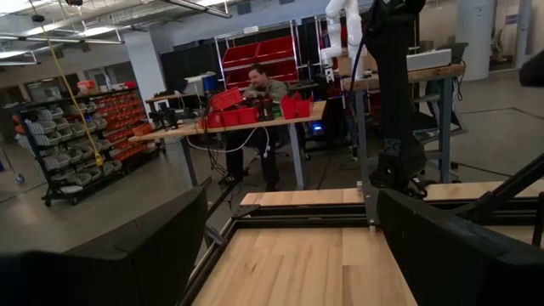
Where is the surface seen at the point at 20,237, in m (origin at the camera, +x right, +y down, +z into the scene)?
(-2.487, 0.808, 2.679)

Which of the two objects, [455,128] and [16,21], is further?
[16,21]

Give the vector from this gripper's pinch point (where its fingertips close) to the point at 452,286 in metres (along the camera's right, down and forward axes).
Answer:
(0.036, 0.015, -0.039)

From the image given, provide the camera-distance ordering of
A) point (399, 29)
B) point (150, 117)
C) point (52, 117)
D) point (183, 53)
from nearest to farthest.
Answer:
point (399, 29)
point (150, 117)
point (52, 117)
point (183, 53)

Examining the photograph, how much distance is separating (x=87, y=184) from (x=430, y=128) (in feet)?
12.710

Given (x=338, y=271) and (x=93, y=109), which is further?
(x=93, y=109)

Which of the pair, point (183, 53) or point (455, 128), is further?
point (183, 53)

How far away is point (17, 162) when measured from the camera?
4628 millimetres

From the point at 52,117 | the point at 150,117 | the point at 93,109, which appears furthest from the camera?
the point at 93,109

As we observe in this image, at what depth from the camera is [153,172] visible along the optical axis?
12.975 ft

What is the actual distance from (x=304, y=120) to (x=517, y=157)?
201.5 cm

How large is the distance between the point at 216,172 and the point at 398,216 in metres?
3.287

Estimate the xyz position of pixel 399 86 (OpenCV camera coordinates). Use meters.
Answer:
(0.224, -0.123, 0.487)

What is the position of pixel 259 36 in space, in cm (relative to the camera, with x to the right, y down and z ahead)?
(-20.1, -168.2, 389.7)

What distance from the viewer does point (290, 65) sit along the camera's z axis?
11.800ft

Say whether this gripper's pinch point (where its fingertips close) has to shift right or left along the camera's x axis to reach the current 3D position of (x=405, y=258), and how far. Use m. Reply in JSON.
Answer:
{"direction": "right", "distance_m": 0.033}

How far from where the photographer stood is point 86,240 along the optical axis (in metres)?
2.442

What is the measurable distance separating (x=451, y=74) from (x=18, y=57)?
6097 millimetres

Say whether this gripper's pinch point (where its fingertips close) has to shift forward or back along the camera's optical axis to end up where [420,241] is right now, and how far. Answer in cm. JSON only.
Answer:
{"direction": "back", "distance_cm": 2.7}

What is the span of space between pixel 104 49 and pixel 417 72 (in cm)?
514.7

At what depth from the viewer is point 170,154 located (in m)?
4.766

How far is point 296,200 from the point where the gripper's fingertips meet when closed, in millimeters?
635

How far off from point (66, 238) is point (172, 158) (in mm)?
2088

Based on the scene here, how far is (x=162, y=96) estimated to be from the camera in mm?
4277

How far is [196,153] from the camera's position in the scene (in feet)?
11.807

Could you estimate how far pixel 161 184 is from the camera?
135.62 inches

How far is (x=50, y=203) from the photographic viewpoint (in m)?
3.431
